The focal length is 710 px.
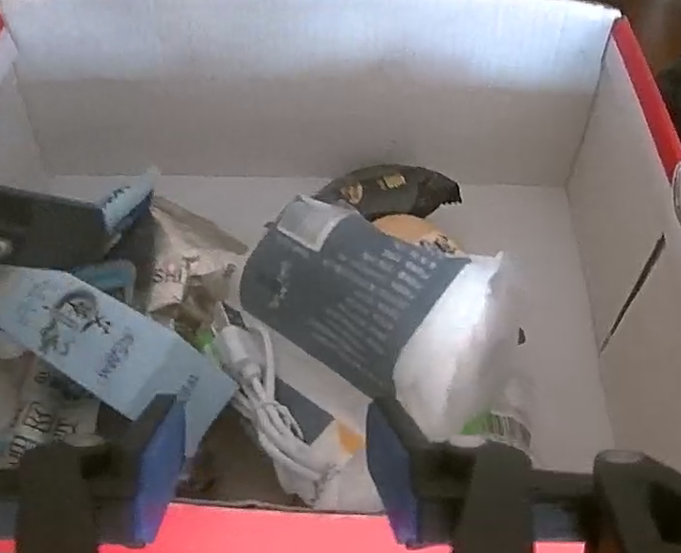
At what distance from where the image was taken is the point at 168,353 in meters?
0.21

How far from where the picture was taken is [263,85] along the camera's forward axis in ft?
1.01

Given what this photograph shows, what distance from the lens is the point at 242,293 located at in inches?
9.89

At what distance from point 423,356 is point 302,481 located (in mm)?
55

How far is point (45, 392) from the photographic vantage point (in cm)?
24.2

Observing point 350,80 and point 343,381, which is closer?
point 343,381

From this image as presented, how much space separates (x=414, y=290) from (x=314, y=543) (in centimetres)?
7.2

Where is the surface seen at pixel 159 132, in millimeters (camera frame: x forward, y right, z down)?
(328, -86, -69)

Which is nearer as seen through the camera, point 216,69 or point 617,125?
point 617,125

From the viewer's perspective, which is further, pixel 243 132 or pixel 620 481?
pixel 243 132

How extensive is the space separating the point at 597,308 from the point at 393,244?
138 millimetres

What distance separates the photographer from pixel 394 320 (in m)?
0.19

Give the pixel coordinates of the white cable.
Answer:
(266,406)

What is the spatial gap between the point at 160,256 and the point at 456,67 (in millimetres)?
150

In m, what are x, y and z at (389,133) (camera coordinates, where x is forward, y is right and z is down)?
(0.328, 0.023, -0.067)

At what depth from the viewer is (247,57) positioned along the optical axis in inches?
11.68

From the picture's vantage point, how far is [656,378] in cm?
23.1

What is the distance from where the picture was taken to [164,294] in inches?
10.12
